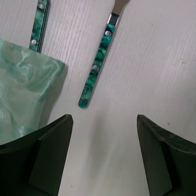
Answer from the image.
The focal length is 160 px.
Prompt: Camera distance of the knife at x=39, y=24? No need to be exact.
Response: Around 214 mm.

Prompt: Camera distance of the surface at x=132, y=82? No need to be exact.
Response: Around 218 mm.

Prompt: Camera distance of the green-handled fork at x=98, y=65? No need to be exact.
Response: Around 213 mm.

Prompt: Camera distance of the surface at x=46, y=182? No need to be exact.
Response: Around 93 mm.

